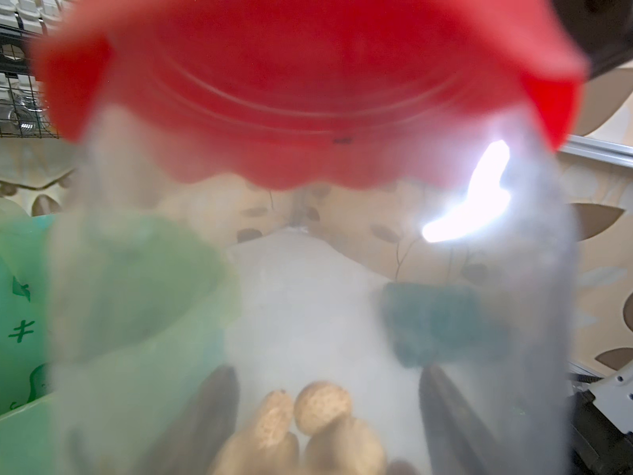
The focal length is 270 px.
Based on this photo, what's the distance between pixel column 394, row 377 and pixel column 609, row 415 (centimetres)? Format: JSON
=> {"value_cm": 29.4}
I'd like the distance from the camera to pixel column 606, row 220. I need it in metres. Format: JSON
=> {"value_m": 0.483}
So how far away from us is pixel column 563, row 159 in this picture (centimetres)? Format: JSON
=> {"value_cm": 49.7}
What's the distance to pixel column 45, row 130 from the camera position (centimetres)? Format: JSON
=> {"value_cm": 28.9}
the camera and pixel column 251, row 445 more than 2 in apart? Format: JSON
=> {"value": true}
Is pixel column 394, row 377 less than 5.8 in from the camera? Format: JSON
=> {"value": false}
